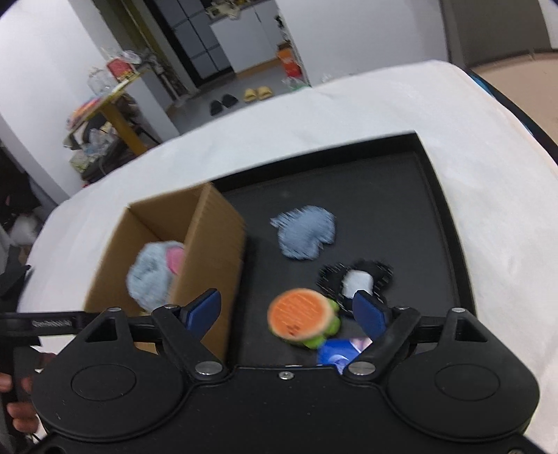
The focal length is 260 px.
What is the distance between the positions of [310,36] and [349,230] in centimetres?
134.9

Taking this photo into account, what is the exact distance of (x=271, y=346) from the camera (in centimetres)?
22.6

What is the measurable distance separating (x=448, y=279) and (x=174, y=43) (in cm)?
346.6

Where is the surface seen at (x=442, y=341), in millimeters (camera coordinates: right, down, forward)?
(48, 34, 64)

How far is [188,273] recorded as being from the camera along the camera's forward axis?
0.21 meters

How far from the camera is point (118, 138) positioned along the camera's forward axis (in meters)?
1.27

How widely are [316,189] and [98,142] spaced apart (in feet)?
5.37

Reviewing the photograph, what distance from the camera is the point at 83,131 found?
1.28m

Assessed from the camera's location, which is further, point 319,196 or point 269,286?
point 319,196

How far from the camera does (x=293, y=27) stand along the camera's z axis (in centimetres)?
108.0

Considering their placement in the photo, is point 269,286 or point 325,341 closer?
point 325,341

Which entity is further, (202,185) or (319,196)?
(319,196)

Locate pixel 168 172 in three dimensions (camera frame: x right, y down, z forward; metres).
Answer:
(-0.276, -0.136, 0.565)

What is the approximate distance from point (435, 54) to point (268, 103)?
1275 millimetres

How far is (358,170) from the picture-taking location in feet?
1.05

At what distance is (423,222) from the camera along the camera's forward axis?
24.4 cm

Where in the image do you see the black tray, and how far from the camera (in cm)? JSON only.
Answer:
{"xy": [435, 195], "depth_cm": 24.4}

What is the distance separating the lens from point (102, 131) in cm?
127.7
